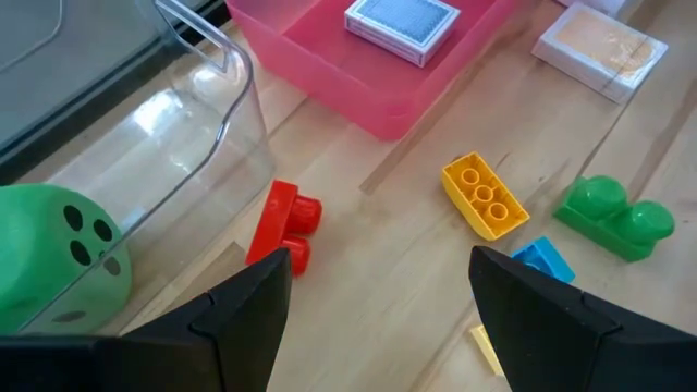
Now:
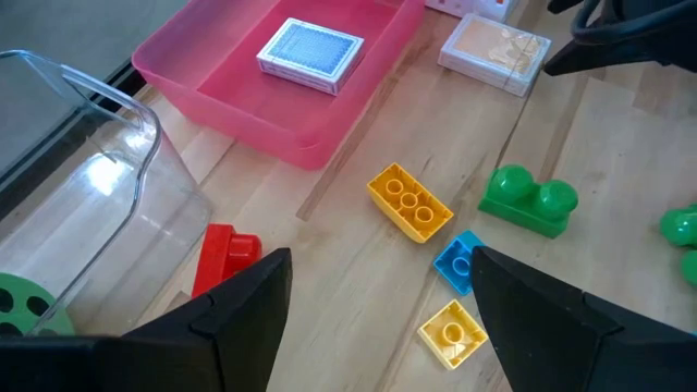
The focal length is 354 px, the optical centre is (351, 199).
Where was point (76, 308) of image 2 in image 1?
[135, 242]
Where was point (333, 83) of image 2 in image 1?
[422, 53]
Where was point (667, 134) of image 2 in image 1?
out of view
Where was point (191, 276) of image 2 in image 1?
[248, 229]
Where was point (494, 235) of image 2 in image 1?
[566, 247]
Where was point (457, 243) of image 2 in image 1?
[532, 248]
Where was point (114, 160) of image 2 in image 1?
[182, 99]
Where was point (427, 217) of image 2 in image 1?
[500, 215]
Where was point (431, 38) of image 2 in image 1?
[528, 24]
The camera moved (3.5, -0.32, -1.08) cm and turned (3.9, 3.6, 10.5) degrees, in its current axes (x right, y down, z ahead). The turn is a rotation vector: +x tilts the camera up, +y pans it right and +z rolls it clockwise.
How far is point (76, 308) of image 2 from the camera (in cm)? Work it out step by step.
Match in image 1: (135, 242)
Lens distortion: small
Without the rotation = (135, 242) rotated by (-3.9, -3.6, -10.5) degrees = (114, 312)
Disparity in x = 114 − 76 = 38 px
Pixels from centre = 114 − 351 = -237 px
Depth = (focal length × move right − pixels from centre × move ahead) / disparity = (354 × 3.5 − (-237) × (-1.08)) / 38 = (1239 − 255.96) / 38 = 983.04 / 38 = 25.9 cm
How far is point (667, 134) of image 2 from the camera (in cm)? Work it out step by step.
Match in image 1: out of view, so can't triangulate
Depth by eye ≈ 31.2 cm
